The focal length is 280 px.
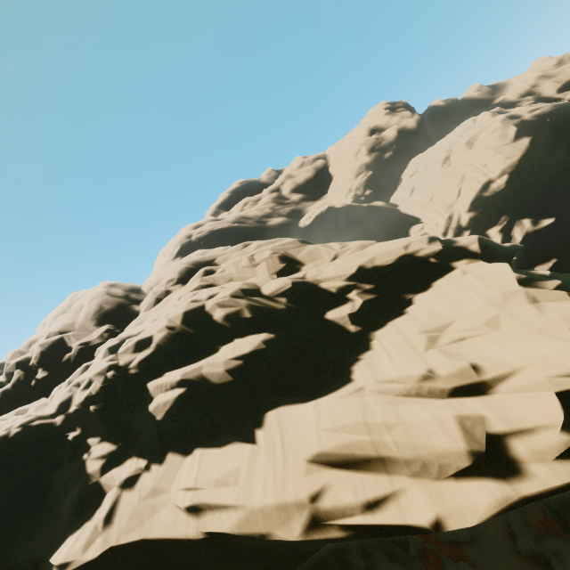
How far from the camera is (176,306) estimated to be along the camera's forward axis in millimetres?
15000

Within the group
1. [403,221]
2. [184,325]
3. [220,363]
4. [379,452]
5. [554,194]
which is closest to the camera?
[379,452]

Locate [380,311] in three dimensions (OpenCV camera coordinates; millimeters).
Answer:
(4147, 1138, 12344)

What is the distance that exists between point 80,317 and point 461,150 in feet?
205

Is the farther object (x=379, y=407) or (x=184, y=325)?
(x=184, y=325)

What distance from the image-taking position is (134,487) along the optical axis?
10.2m

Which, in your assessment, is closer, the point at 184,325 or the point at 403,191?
the point at 184,325

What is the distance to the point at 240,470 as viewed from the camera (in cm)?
845

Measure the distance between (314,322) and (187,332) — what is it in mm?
5660

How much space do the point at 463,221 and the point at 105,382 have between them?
5496 cm

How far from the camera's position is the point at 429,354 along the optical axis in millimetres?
8828

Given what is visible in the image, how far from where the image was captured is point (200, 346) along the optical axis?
41.1 ft

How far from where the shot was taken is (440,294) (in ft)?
37.4

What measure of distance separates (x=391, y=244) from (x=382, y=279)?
86.0 inches

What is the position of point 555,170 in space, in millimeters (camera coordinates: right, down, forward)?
(44577, -18873, 47000)

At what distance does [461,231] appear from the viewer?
49.6 metres

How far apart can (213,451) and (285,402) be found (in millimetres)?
2916

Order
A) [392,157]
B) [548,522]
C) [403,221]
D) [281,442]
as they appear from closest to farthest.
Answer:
[281,442] → [548,522] → [403,221] → [392,157]

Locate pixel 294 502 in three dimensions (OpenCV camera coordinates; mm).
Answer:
(227, 5286, 6918)

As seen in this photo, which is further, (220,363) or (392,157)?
(392,157)

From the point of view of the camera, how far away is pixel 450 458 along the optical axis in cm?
619

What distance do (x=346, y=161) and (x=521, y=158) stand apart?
3727cm

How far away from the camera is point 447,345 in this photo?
9.11 metres
